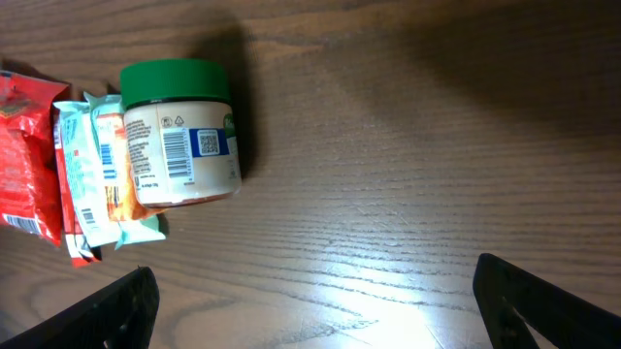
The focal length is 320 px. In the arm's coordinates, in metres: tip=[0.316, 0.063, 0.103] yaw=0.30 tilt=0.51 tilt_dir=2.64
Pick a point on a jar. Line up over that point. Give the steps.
Jar: at (179, 127)
Going straight down, the gripper lands at: (373, 216)
Gap right in the image ≈ -0.100 m
Gap up in the image ≈ 0.054 m
Image right, in the arm's axes = (cos(yaw), sin(yaw)) = (cos(0.30), sin(0.30)) = (0.955, 0.296)
Image up, in the arm's axes = (-sin(yaw), cos(yaw)) = (-0.296, 0.955)
Move = gap right * image right + gap up * image up = -0.100 * (0.955, 0.296) + 0.054 * (-0.296, 0.955) = (-0.111, 0.022) m
New position = tip + move = (0.316, 0.063) + (-0.111, 0.022) = (0.205, 0.085) m
Length of the move = sqrt((-0.111)^2 + 0.022^2) = 0.113 m
Lined up before the move (within 0.02 m)? 0.113 >= 0.02, so no
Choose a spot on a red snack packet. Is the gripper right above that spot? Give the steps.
Red snack packet: at (31, 212)
Going straight down, the gripper lands at: (373, 216)
Gap right in the image ≈ -0.312 m
Gap up in the image ≈ -0.018 m
Image right, in the arm's axes = (cos(yaw), sin(yaw)) = (cos(0.30), sin(0.30)) = (0.955, 0.296)
Image up, in the arm's axes = (-sin(yaw), cos(yaw)) = (-0.296, 0.955)
Move = gap right * image right + gap up * image up = -0.312 * (0.955, 0.296) + (-0.018) * (-0.296, 0.955) = (-0.293, -0.110) m
New position = tip + move = (0.316, 0.063) + (-0.293, -0.110) = (0.023, -0.047) m
Length of the move = sqrt((-0.293)^2 + (-0.110)^2) = 0.313 m
Lined up (within 0.02 m)? 0.313 >= 0.02, so no
